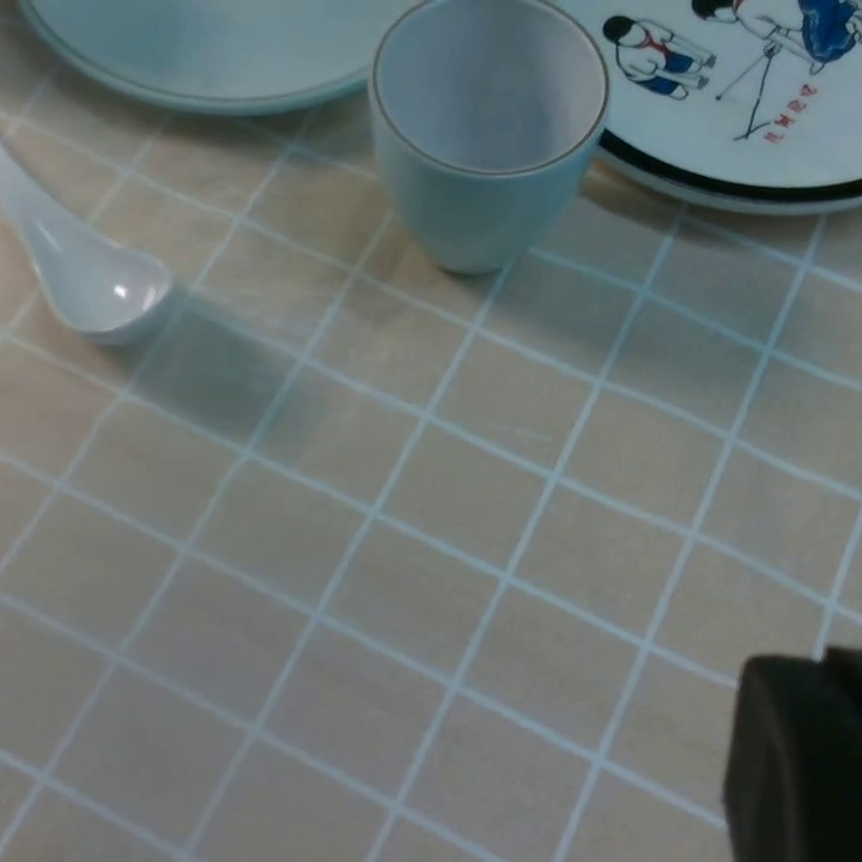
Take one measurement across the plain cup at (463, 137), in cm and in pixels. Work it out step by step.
Actual size ≈ 6.8 cm
Opposite edges: (374, 137), (599, 137)
Apparent size = 599 − 374 = 225 px
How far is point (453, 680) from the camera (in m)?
0.335
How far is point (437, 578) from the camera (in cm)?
34.8
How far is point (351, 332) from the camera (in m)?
0.383
